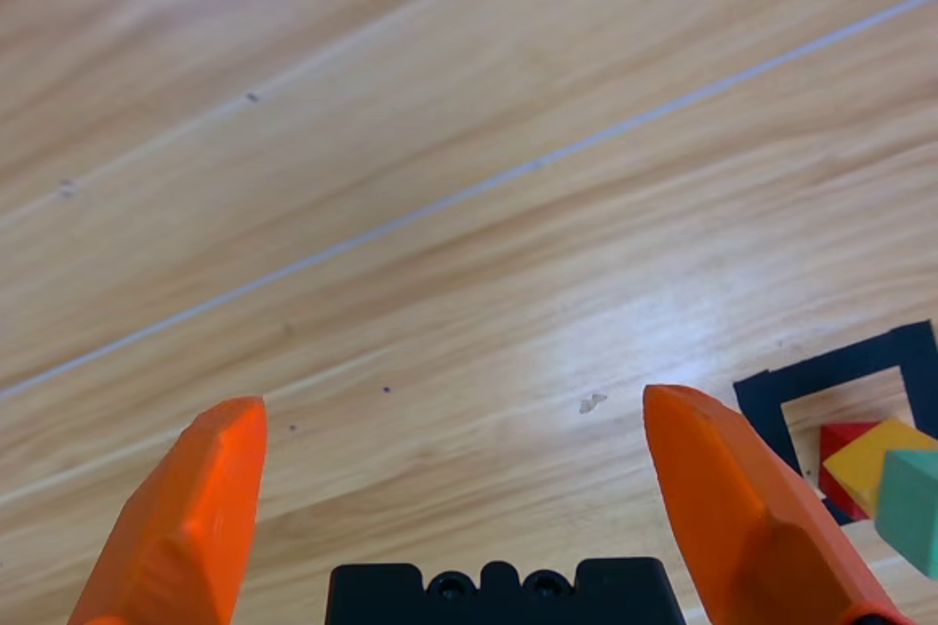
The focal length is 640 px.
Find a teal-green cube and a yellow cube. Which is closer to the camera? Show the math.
Teal-green cube: at (907, 505), depth ≈ 26.4 cm
Yellow cube: at (857, 465), depth ≈ 30.0 cm
Comparison: 26.4 < 30.0
Closer: teal-green cube
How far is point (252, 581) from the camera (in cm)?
43.7
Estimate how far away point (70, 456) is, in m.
0.438
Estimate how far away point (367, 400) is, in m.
0.395
